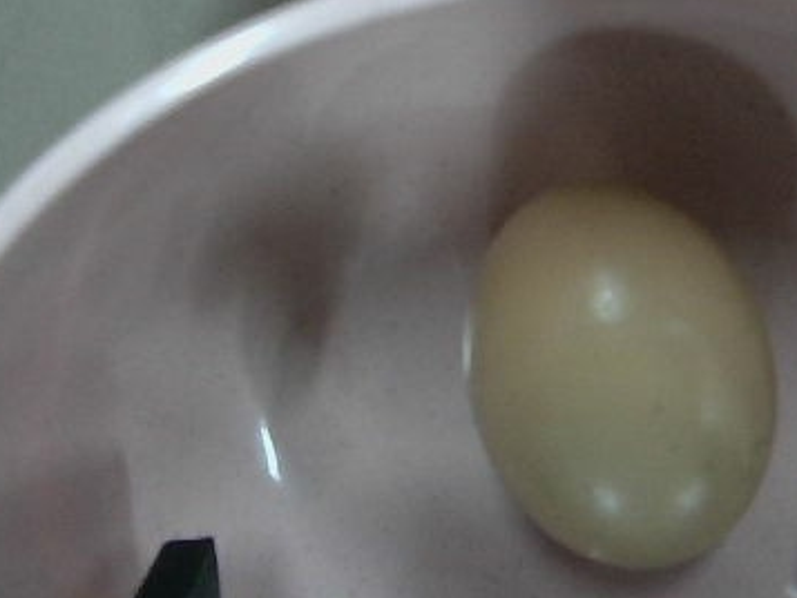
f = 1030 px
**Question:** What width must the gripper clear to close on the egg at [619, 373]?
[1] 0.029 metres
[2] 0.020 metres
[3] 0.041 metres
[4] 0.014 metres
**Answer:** [3]

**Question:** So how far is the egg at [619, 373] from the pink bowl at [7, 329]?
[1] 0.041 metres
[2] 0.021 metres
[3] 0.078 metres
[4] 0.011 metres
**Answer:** [3]

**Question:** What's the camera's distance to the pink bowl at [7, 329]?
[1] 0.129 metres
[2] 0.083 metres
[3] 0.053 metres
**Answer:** [1]

